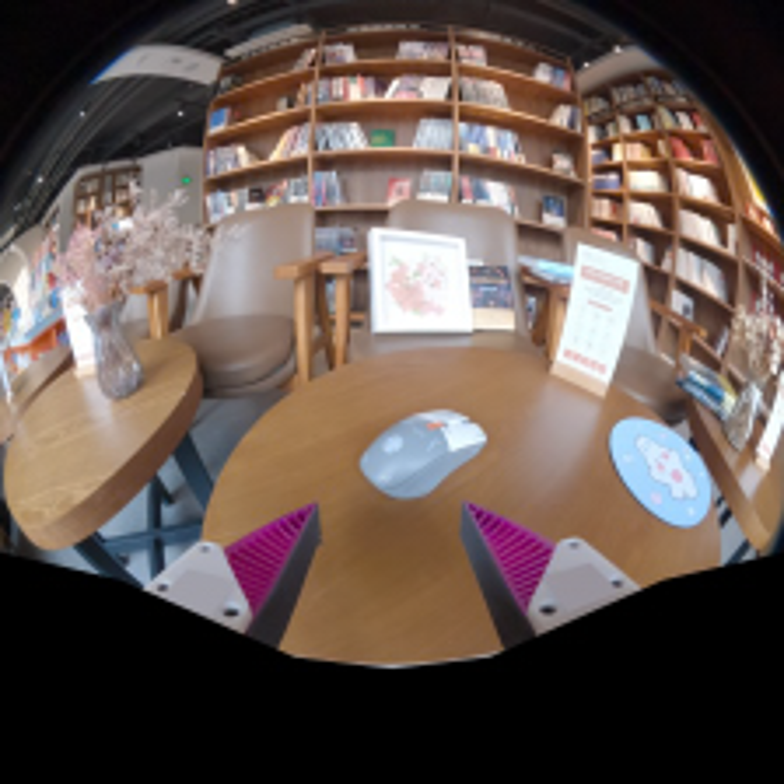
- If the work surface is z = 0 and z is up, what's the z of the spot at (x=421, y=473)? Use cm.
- 2.1 cm.
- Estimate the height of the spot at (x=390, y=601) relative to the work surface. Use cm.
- 0.0 cm.
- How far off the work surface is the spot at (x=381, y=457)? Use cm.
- 2.5 cm.
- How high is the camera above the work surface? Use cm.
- 20.9 cm.
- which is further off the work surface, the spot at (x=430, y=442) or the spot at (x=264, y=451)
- The spot at (x=430, y=442).
